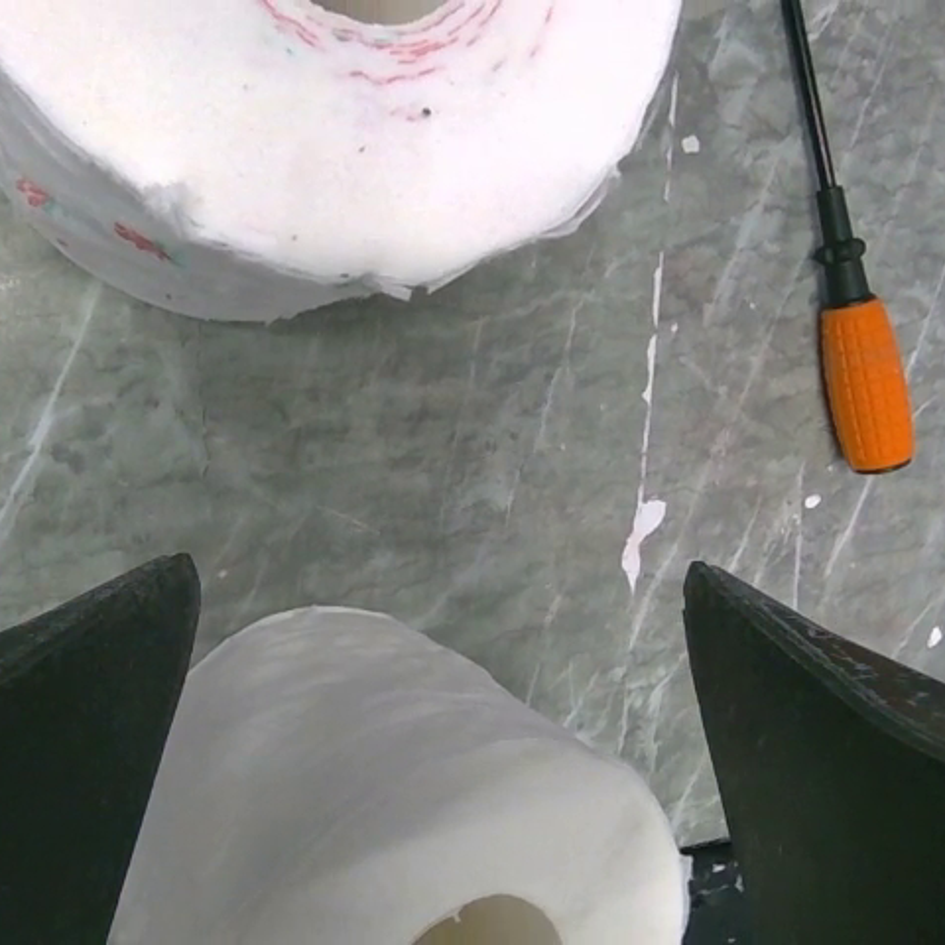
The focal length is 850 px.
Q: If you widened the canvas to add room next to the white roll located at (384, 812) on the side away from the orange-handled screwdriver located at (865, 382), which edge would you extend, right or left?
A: left
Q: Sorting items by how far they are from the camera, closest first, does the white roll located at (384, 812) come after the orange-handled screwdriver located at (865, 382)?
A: no
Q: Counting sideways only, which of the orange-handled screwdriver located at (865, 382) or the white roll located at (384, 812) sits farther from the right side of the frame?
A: the white roll
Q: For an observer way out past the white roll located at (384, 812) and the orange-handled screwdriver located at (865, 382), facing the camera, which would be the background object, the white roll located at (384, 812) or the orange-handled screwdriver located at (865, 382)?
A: the white roll
